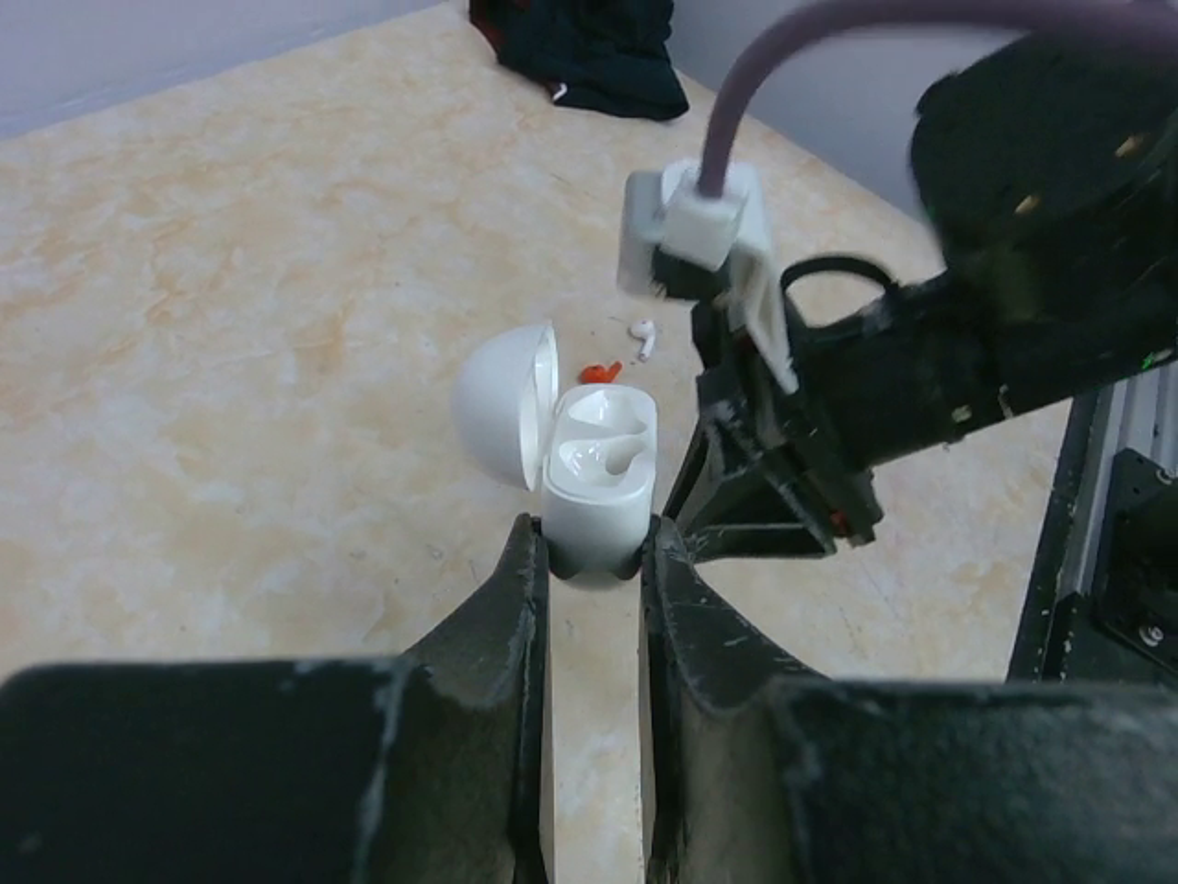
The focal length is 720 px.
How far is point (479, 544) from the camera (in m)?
0.39
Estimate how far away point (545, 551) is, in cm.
12.7
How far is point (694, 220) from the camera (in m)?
0.19
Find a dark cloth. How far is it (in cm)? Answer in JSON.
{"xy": [599, 56], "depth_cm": 67.0}
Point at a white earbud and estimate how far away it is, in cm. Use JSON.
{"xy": [645, 330], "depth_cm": 50.7}
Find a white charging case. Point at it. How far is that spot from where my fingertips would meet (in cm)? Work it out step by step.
Where the fingertips would meet: at (602, 536), depth ≈ 14.9 cm
White charging case: at (586, 442), depth ≈ 12.8 cm
Ahead = object depth − fingertip depth = 12.8 − 14.9 = -2.1 cm
Right of the fingertips ≈ -0.3 cm
Down from the fingertips ≈ -1.9 cm
Straight-line distance = √(ahead² + right² + down²) = √((-2.1)² + (-0.3)² + (-1.9)²) = 2.8 cm
